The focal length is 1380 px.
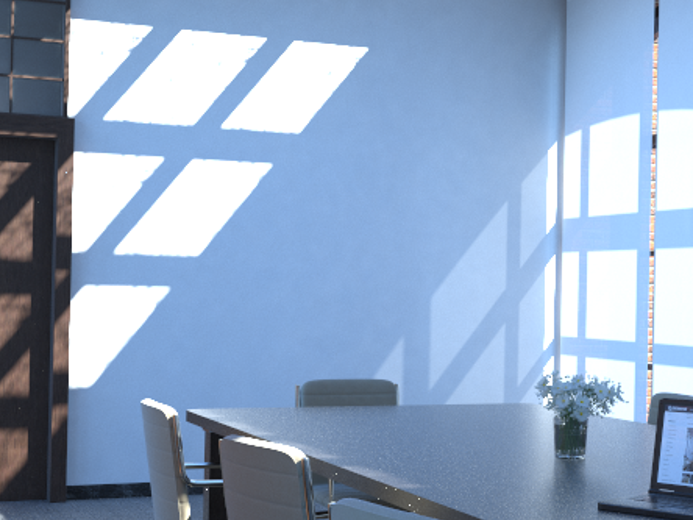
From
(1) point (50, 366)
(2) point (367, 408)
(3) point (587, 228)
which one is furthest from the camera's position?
(3) point (587, 228)

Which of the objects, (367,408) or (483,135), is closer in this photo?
(367,408)

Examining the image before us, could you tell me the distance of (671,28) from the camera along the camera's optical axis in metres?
8.83

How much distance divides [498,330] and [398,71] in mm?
2011

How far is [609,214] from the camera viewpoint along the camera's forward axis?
9515 mm

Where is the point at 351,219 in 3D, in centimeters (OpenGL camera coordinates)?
(4, 28, -971)

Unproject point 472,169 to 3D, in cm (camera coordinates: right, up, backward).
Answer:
(92, 66, -1002)

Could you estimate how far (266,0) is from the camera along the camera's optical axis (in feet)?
31.3

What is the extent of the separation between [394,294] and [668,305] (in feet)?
6.64

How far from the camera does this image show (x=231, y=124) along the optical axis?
9434 millimetres

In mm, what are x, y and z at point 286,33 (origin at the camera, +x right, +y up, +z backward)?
(-402, 1547, -9570)

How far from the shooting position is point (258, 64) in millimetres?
9500

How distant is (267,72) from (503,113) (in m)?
1.79

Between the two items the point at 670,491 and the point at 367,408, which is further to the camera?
the point at 367,408

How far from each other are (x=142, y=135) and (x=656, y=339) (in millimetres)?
3618

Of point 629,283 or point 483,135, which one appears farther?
point 483,135

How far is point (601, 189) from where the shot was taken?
9.63m

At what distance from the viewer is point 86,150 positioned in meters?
9.11

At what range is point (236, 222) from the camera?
9437 millimetres

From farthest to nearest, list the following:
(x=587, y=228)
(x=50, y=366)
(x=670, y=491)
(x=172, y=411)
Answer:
(x=587, y=228)
(x=50, y=366)
(x=172, y=411)
(x=670, y=491)

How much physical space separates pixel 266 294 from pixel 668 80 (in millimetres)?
3051

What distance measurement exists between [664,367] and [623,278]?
783 mm

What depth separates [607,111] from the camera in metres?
9.58
